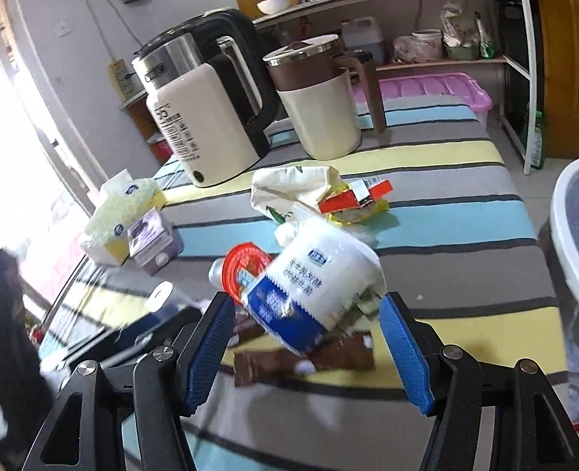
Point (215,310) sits 0.10m from the camera.
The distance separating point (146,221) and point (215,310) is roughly 0.26m.
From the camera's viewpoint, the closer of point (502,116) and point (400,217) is point (400,217).
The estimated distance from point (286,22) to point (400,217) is 1.18m.
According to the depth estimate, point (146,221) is 0.31m from the camera.
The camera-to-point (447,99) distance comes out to 0.33m.
